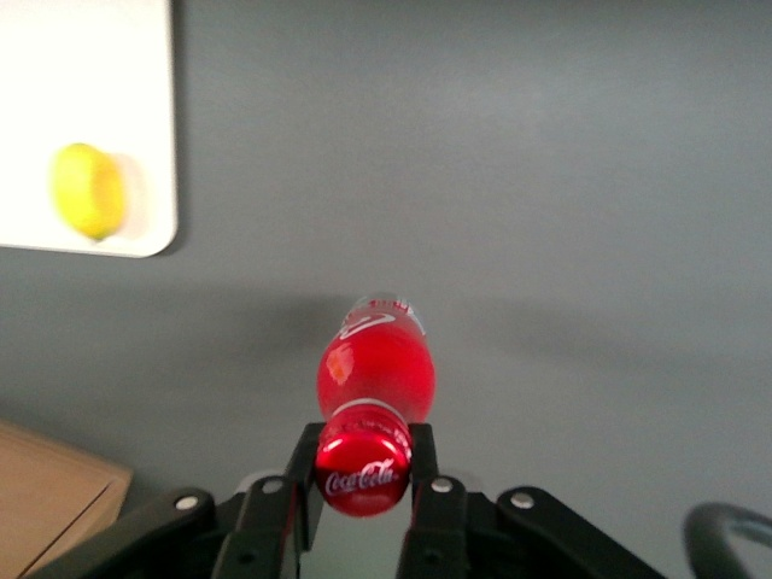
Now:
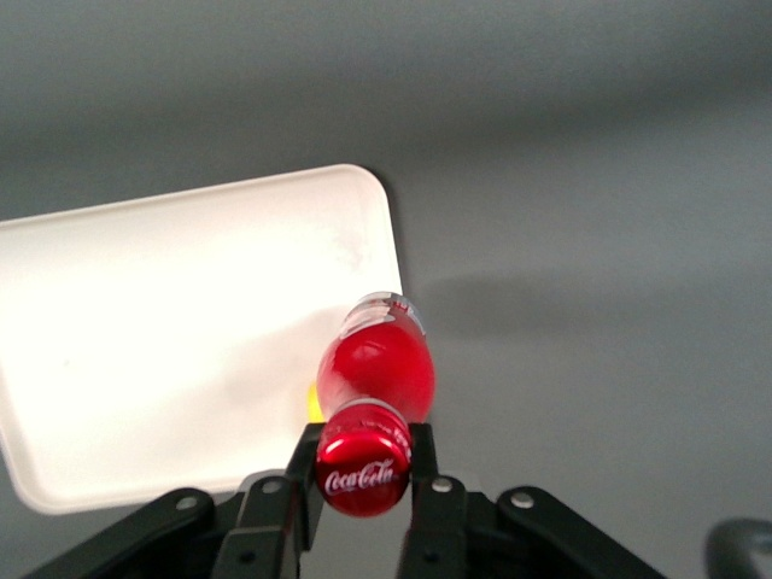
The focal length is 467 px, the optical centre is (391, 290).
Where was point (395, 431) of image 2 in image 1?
moved
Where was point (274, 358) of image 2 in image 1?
[44, 123]
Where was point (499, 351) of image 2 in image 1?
[257, 169]
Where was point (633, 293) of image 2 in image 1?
[387, 144]
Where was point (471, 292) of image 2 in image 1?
[238, 104]
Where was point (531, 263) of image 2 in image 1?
[298, 90]
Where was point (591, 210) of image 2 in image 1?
[361, 53]
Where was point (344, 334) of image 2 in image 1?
moved
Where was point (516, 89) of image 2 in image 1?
out of view
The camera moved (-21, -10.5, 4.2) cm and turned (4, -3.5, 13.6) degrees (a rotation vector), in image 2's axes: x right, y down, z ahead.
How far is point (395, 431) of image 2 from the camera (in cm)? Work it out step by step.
In image 1: it moved, so can't triangulate
Depth by eye ≈ 12.8 cm
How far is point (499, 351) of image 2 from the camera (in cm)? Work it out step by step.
In image 1: (257, 169)
Lens distortion: small
With the camera's turn undone = (257, 169) rotated by (-4, 3.5, -13.6) degrees = (269, 235)
Shift in x = 269 - 499 = -230 px
Pixels from centre = 269 - 391 = -122 px
Depth = (focal length × move right - pixels from centre × move ahead) / shift = (467 × (-21) - (-122) × 4.2) / (-230) = (-9807 - (-512.4)) / (-230) = -9294.6 / (-230) = 40.4 cm
